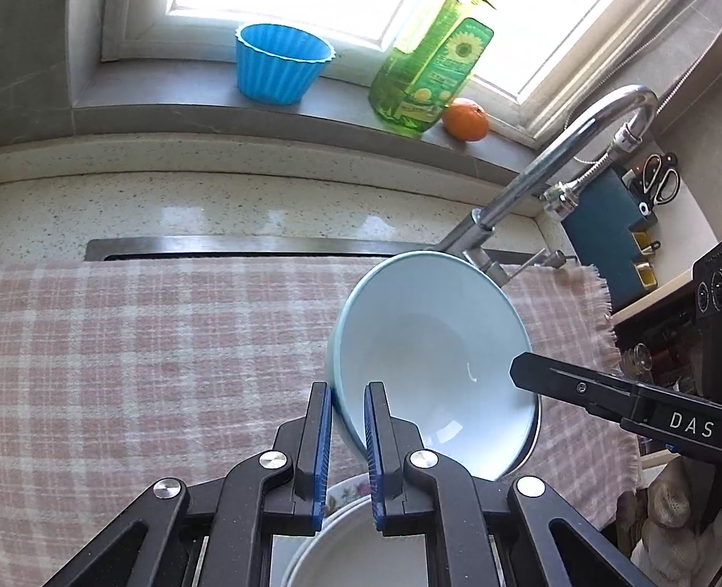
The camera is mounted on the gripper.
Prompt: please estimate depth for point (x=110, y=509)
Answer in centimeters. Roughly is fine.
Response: 16

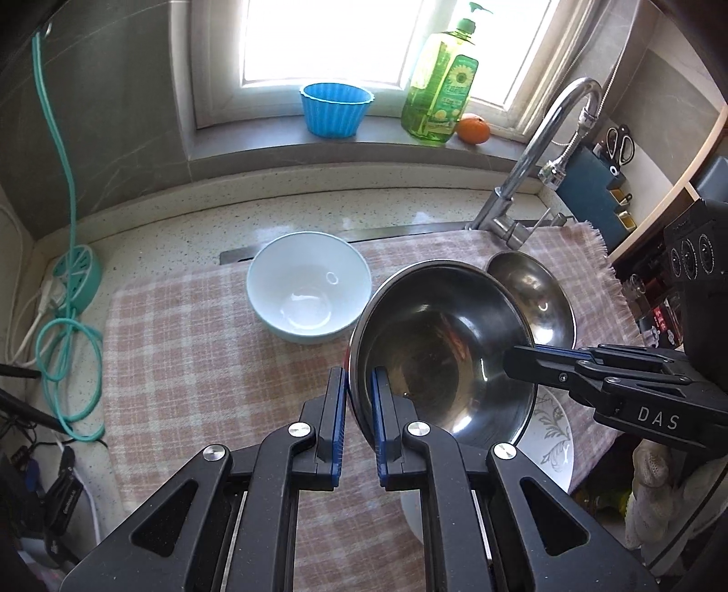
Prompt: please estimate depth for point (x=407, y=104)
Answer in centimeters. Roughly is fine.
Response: 39

